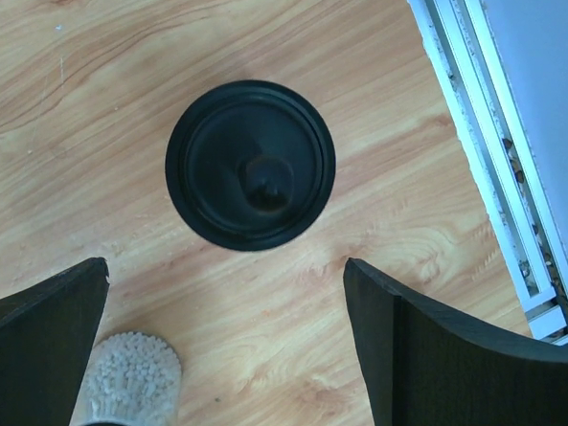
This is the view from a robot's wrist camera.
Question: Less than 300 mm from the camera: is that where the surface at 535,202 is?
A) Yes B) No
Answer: B

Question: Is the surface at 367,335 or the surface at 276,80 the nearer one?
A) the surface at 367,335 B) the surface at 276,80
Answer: A

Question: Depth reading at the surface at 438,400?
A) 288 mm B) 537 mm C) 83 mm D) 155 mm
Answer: C

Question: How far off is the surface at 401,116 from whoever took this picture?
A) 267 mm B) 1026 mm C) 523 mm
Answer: A

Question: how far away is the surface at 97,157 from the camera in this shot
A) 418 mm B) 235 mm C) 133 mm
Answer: B

